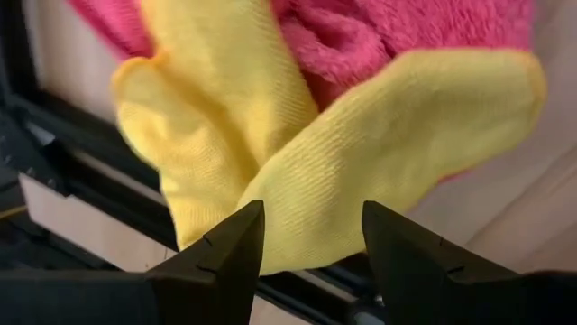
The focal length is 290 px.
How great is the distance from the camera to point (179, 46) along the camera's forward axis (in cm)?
13.7

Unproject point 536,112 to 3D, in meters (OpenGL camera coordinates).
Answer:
(0.090, 0.019, -0.106)

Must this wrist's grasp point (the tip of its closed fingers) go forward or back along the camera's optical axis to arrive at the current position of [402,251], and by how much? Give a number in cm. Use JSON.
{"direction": "back", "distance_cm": 3.3}

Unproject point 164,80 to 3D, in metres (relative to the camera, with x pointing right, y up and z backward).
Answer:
(-0.063, 0.042, -0.146)

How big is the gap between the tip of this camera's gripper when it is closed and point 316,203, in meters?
0.020

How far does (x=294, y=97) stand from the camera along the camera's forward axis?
129 millimetres

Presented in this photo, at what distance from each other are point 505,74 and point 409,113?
32 millimetres

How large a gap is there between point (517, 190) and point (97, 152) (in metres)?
0.280

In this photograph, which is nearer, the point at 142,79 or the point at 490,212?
the point at 142,79

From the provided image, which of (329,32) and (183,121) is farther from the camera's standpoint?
(183,121)

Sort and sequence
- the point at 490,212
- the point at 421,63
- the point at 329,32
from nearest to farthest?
the point at 421,63 → the point at 329,32 → the point at 490,212

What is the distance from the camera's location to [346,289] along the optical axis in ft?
0.702

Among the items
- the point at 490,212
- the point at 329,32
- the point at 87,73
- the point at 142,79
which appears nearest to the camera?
the point at 329,32

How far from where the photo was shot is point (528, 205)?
162 mm

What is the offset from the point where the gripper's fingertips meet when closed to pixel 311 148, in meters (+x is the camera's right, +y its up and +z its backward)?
(-0.002, 0.026, -0.008)

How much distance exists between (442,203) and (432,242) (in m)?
0.119

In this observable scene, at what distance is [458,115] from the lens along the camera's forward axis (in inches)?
4.34

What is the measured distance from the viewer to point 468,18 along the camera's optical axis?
0.111 meters

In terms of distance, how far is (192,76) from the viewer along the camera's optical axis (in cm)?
14.4

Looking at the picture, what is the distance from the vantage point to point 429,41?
116 mm

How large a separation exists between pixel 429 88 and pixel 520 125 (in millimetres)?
39

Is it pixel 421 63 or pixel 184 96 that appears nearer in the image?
pixel 421 63

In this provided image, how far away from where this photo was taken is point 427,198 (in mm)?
178

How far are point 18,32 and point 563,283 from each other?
0.974ft

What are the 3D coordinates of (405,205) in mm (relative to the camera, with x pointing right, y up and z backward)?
(54, -19, -138)

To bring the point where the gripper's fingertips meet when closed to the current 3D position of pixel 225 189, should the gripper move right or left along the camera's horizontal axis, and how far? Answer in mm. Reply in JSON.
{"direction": "left", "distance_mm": 45}

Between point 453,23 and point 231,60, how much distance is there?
0.303 feet
